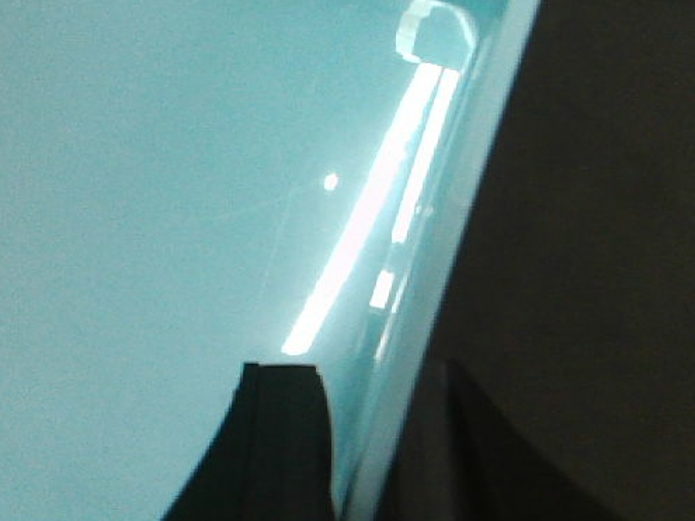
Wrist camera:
[request] Please tell me the depth of the spot at pixel (391, 499) as seen from the camera.
Options: 9.1 cm | 42.9 cm | 19.8 cm
[reply] 9.1 cm
[request] How far is the spot at pixel (391, 499) away from the spot at pixel (237, 357)?
Options: 2.6 cm | 1.2 cm | 5.7 cm | 12.3 cm
[reply] 12.3 cm
[request] How far back from the lens is the spot at pixel (413, 468)?
Options: 9.0 cm | 3.7 cm | 5.7 cm
[reply] 9.0 cm
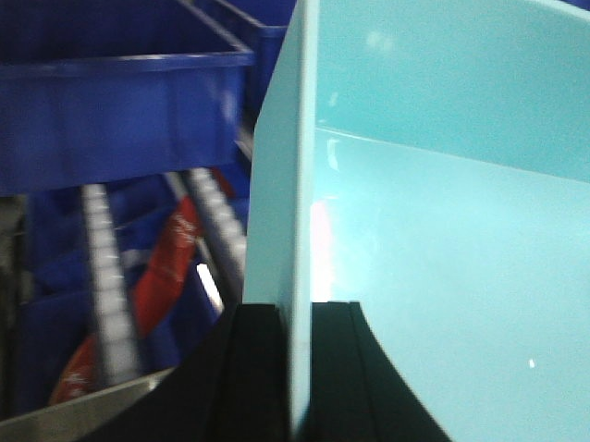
[request] Please tell me the depth of the spot at pixel (153, 404) as seen from the camera.
Options: 11.1 cm | 7.6 cm
[reply] 7.6 cm
[request] How far is the spot at pixel (91, 78) away from the spot at pixel (492, 418)?
Options: 52.7 cm | 15.5 cm | 8.4 cm | 28.6 cm
[reply] 52.7 cm
[request] How far back from the lens is the spot at pixel (492, 418)?
Options: 9.9 cm | 76.2 cm | 38.6 cm | 19.6 cm
[reply] 19.6 cm
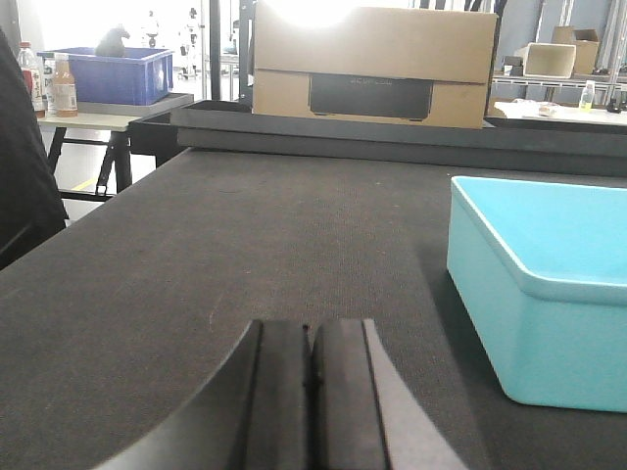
[request] Please tell me the depth of the spot at pixel (381, 105) as seen from the camera.
Options: 171.6 cm | 95.0 cm | 310.0 cm
[reply] 95.0 cm
[request] How far is the spot at pixel (363, 389) away from the spot at pixel (24, 432)?
Options: 18.1 cm | 11.6 cm | 7.4 cm | 28.4 cm
[reply] 28.4 cm
[request] How far back from the lens is the spot at pixel (24, 432)?
Options: 48.3 cm | 28.7 cm
[reply] 28.7 cm
